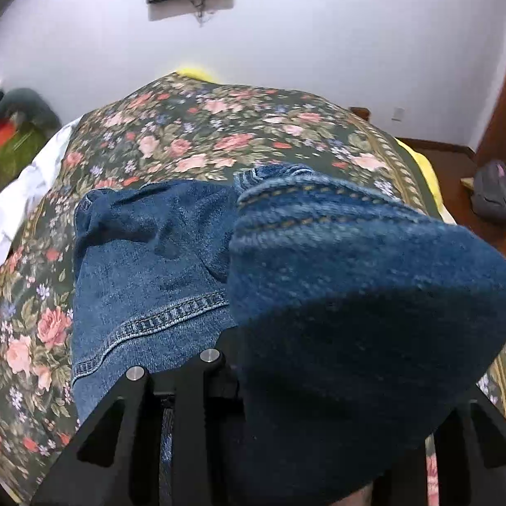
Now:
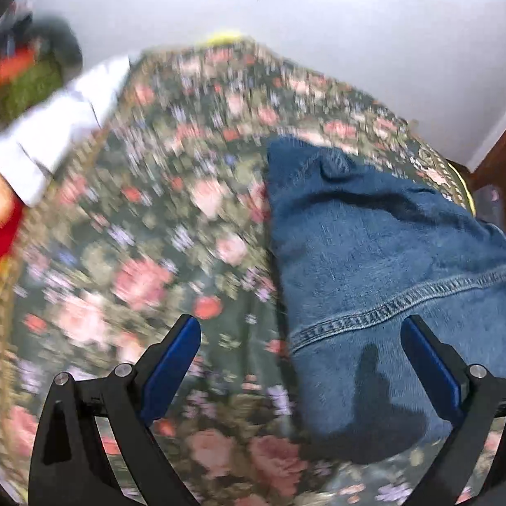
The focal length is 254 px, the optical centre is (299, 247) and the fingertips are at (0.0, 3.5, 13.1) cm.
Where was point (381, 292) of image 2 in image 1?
[103, 335]
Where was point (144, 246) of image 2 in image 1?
[57, 296]
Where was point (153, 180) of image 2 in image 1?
[65, 238]
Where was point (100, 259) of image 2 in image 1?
[29, 310]
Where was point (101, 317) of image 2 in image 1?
[29, 353]
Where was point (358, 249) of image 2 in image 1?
[99, 290]
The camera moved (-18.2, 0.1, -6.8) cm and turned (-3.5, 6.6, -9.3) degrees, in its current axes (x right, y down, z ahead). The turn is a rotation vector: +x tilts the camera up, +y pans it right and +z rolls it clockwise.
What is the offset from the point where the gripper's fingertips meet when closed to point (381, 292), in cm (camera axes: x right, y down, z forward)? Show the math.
Same point in image 1: (103, 335)
Lens distortion: too large to triangulate
Estimated depth ≈ 16.4 cm
Right of the camera ≈ 5.5 cm
Down from the camera ≈ 3.1 cm
From the fingertips = (right, down, depth) - fingertips = (5.5, 3.1, 16.4) - (0.0, 3.5, 13.1) = (5.5, -0.4, 3.3) cm
Between the fingers? no
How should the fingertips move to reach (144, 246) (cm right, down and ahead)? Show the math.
Same point in image 1: (57, 296)
Lens distortion: too large to triangulate
Estimated depth ≈ 24.5 cm
Right of the camera ≈ -17.3 cm
Down from the camera ≈ -0.1 cm
From the fingertips = (right, down, depth) - fingertips = (-17.3, -0.1, 24.5) - (0.0, 3.5, 13.1) = (-17.3, -3.6, 11.4) cm
Between the fingers? no
